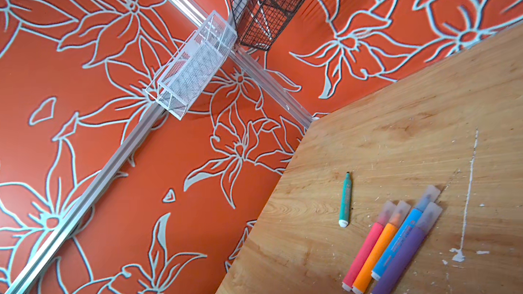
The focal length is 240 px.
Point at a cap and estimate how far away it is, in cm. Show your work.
Position in the image: (429, 216)
Endpoints: (420, 229), (437, 204)
Size in the image = √((437 - 420)² + (229 - 204)²) = 30 px
True size ≈ 3.5 cm
Depth = focal length × true size / size in the image = 240 × 3.5 / 30 = 28.0 cm
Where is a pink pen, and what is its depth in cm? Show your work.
Position in the image: (388, 209)
Endpoints: (344, 289), (392, 202)
Size in the image = √((392 - 344)² + (289 - 202)²) = 99 px
True size ≈ 13.6 cm
Depth = focal length × true size / size in the image = 240 × 13.6 / 99 = 33.0 cm
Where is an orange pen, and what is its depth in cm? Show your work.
Position in the image: (364, 278)
Endpoints: (355, 293), (405, 202)
Size in the image = √((405 - 355)² + (293 - 202)²) = 104 px
True size ≈ 13.5 cm
Depth = focal length × true size / size in the image = 240 × 13.5 / 104 = 31.2 cm
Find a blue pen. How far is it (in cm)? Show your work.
Position in the image: (432, 193)
Endpoints: (372, 277), (436, 187)
Size in the image = √((436 - 372)² + (277 - 187)²) = 110 px
True size ≈ 13.5 cm
Depth = focal length × true size / size in the image = 240 × 13.5 / 110 = 29.5 cm
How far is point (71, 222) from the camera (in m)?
0.613
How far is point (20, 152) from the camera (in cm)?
59.9
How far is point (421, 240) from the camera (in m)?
0.293
